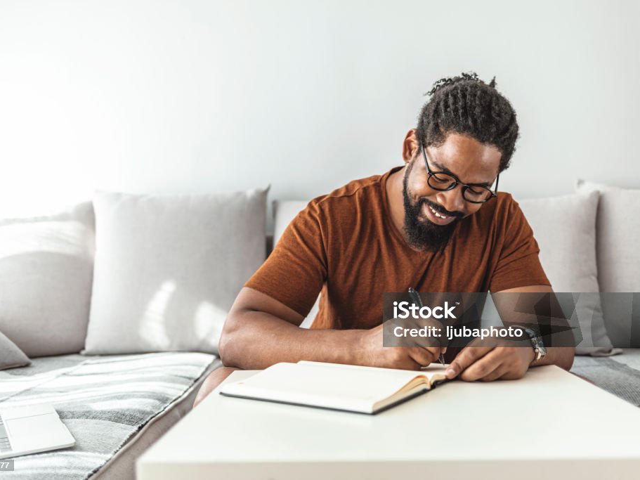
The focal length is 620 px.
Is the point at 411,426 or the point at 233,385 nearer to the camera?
the point at 411,426

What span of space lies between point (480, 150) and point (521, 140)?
4.09ft

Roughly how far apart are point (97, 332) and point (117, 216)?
416 mm

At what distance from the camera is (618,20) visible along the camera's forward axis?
2405 millimetres

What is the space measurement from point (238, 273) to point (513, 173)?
1.14 metres

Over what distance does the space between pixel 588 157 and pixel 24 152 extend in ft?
7.35

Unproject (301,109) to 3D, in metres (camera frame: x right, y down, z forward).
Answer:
(-0.08, -0.51, 2.46)

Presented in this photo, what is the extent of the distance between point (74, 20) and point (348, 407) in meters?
2.31

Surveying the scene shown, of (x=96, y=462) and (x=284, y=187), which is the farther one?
(x=284, y=187)

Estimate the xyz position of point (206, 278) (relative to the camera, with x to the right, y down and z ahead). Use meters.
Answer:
(-0.39, 0.13, 2.15)

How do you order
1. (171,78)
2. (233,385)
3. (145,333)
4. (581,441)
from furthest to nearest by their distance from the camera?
1. (171,78)
2. (145,333)
3. (233,385)
4. (581,441)

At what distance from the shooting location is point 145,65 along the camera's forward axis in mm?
2492

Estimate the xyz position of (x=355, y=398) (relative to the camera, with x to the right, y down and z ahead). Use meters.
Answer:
(0.04, 0.19, 0.76)

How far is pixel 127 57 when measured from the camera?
2.49 m

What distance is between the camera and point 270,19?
245 centimetres

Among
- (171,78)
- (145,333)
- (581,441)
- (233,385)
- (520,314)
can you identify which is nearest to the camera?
(581,441)

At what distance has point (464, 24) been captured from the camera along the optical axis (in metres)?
2.43

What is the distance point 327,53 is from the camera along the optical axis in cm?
244

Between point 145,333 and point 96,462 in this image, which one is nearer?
point 96,462

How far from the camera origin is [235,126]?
8.12 feet

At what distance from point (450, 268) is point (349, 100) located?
1.19 metres

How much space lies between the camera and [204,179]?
8.17ft

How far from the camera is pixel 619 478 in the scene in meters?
0.61
